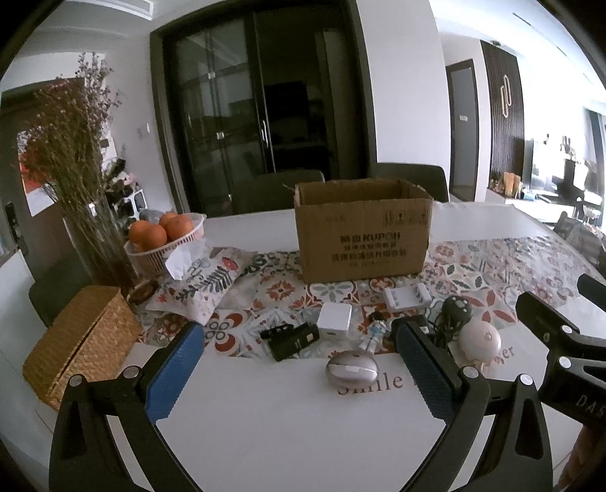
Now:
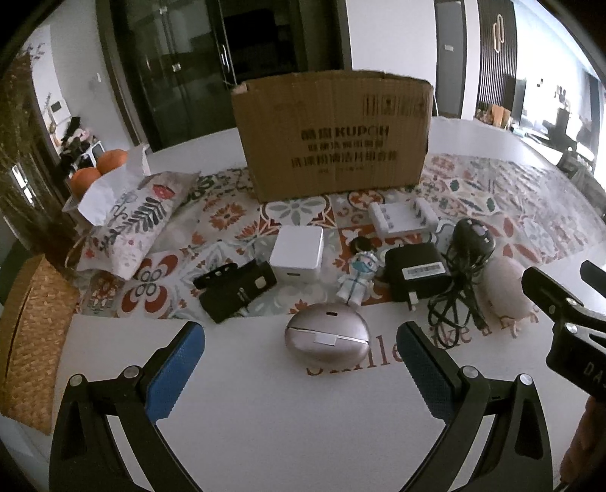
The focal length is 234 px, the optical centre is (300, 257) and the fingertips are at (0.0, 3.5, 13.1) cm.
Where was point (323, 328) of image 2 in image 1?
[351, 363]
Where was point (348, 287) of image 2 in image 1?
[366, 342]
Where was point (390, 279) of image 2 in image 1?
[394, 339]
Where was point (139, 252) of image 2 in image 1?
[212, 307]
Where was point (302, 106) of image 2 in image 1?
[343, 219]
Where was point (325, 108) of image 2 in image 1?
[358, 221]
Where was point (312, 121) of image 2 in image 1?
[348, 230]
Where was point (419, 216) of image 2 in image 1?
[418, 297]
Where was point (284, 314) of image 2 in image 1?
[324, 358]
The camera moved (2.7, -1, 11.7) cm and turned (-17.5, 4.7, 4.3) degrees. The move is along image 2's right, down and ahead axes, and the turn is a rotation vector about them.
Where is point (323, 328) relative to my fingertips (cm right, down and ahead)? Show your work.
Same point in image 1: (351, 363)
Lens distortion: too large to triangulate
Estimated depth: about 15.3 cm
Right of the camera: about 1.6 cm
Down from the camera: about 4.8 cm
Offset = (right, down, depth) - fingertips = (1.6, 4.8, 15.3) - (0.0, 3.5, 13.1) = (1.6, 1.3, 2.2) cm
If I closed now, would that point be between the fingertips? no
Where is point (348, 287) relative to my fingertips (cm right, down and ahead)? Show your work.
Same point in image 1: (366, 342)
Lens distortion: too large to triangulate
Estimated depth: about 18.9 cm
Right of the camera = (x - centre x) * depth / focal length = (348 - 300) * 18.9 / 234 = 3.9 cm
Down from the camera = (y - centre y) * depth / focal length = (287 - 257) * 18.9 / 234 = 2.4 cm
Offset = (right, down, depth) - fingertips = (3.9, 2.4, 18.9) - (0.0, 3.5, 13.1) = (3.9, -1.1, 5.8) cm
If I closed now, would that point be between the fingertips? no
